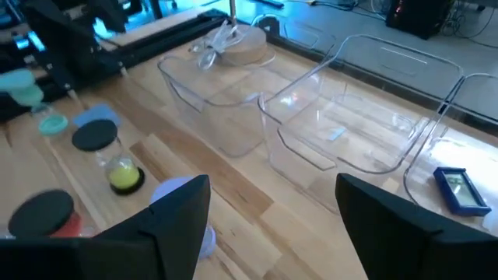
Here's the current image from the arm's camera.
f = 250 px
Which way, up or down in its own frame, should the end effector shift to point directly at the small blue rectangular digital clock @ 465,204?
down
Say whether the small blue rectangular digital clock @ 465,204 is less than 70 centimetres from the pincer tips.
yes
